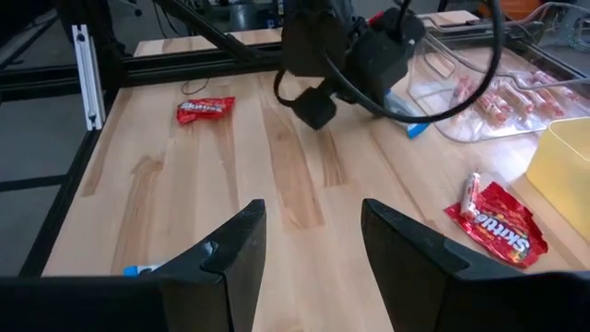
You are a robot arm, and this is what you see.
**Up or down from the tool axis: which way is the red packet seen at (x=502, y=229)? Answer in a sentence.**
To aim directly at the red packet seen at (x=502, y=229), the end effector must shift, in its own frame, down.

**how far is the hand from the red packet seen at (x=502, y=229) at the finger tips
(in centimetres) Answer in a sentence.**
The distance separating the red packet seen at (x=502, y=229) from the fingertips is 26.8 cm.

